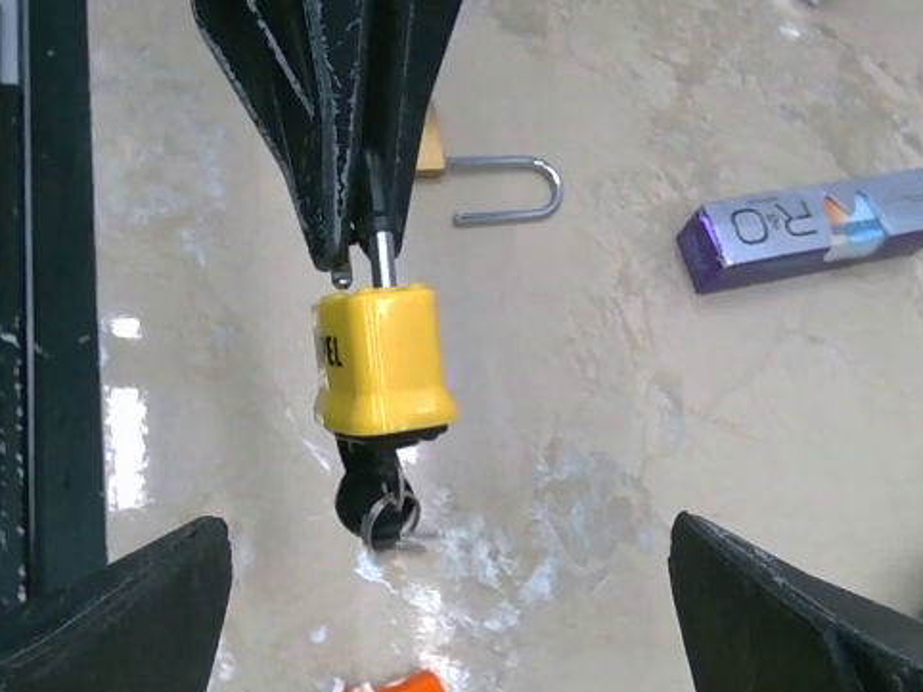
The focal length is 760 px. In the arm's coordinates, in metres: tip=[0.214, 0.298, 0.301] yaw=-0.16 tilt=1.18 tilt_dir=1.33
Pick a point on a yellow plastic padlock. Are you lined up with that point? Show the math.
Yellow plastic padlock: pixel (383, 392)
Where the gripper would land if lowered vertically: (347, 620)
Error right in the image ~ -0.011 m, after correcting for the viewing angle (in raw pixels, the point is right of the landing spot)
Error up in the image ~ 0.037 m
Image right, in the arm's axes = (cos(yaw), sin(yaw)) = (cos(-0.16), sin(-0.16)) = (0.987, -0.159)
Image up, in the arm's axes = (-sin(yaw), cos(yaw)) = (0.159, 0.987)
Move = error right * image right + error up * image up = -0.011 * (0.987, -0.159) + 0.037 * (0.159, 0.987) = (-0.005, 0.038) m
New position = tip + move = (0.214, 0.298) + (-0.005, 0.038) = (0.209, 0.336) m
Distance to move = sqrt((-0.005)**2 + 0.038**2) = 0.038 m
Lined up (within 0.02 m)? 0.038 >= 0.02, so no
